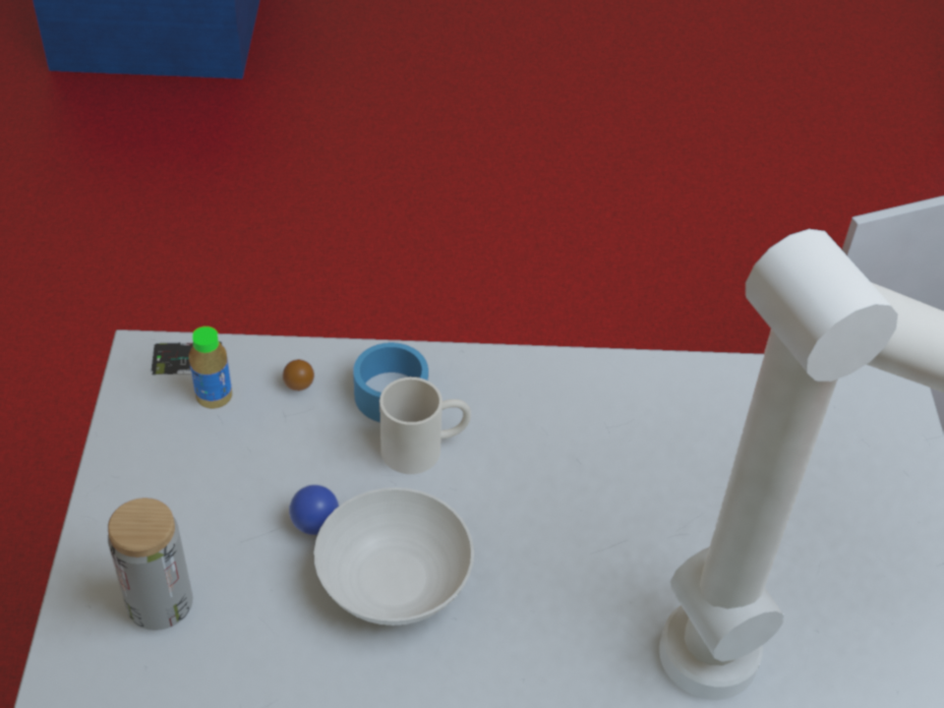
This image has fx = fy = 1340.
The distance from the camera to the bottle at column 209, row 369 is 5.2 ft.
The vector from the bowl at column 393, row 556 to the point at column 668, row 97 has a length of 6.9 ft.
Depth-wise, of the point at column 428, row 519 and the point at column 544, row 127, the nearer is the point at column 428, row 519.
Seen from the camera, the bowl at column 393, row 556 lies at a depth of 4.9 ft.
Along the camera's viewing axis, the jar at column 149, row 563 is 4.4 ft out.
